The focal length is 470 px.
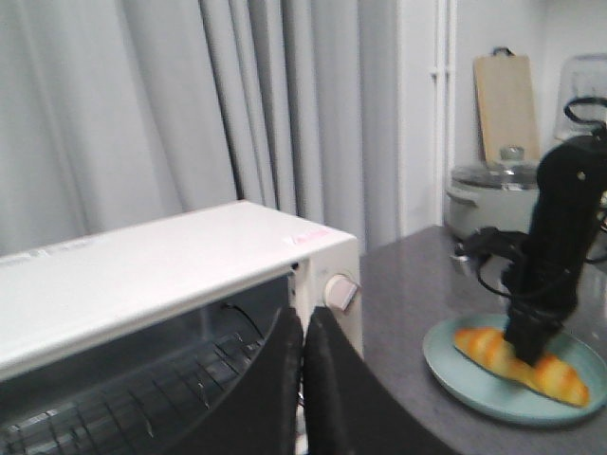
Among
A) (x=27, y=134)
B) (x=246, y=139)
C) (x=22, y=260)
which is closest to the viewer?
(x=22, y=260)

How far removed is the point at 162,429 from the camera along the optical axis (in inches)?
18.64

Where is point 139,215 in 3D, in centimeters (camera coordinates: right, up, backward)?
(-20.8, -0.9, -59.4)

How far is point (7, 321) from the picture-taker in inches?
13.08

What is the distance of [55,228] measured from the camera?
554mm

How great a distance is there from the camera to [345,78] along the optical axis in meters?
0.815

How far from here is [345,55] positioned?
0.807 m

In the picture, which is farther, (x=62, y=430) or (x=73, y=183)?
(x=73, y=183)

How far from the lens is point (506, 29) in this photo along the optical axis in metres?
1.105

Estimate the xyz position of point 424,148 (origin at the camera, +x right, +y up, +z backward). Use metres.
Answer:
(0.253, 0.126, -0.981)

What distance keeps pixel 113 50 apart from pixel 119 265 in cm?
27.6

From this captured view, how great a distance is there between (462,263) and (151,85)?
1.452 ft

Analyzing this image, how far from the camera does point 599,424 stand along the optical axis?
0.461 m

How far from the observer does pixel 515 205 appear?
817mm

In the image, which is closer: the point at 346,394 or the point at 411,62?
the point at 346,394

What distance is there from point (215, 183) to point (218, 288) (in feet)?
1.138

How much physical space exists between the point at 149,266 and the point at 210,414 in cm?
36.2

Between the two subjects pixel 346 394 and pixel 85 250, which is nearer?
pixel 346 394

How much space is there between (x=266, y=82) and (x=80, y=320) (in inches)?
19.48

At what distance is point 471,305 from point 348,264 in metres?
0.331

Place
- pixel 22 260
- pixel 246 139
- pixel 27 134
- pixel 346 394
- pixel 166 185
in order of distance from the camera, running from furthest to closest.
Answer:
pixel 246 139
pixel 166 185
pixel 27 134
pixel 22 260
pixel 346 394

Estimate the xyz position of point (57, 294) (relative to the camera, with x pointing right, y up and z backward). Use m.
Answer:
(-0.193, -0.067, -0.369)

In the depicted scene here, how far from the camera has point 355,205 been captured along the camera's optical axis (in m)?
0.868
